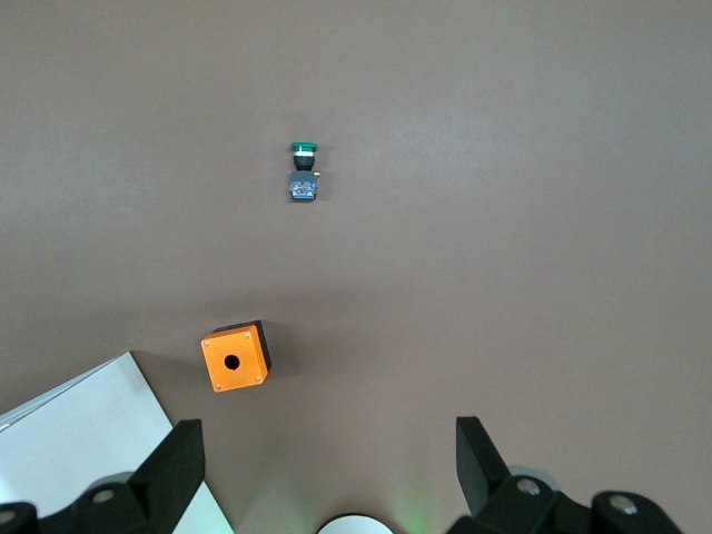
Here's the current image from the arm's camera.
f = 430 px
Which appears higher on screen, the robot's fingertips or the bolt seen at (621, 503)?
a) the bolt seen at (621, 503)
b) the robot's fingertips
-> b
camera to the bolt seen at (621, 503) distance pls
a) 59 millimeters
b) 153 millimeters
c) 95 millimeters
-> c
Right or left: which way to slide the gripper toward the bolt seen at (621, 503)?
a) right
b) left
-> a
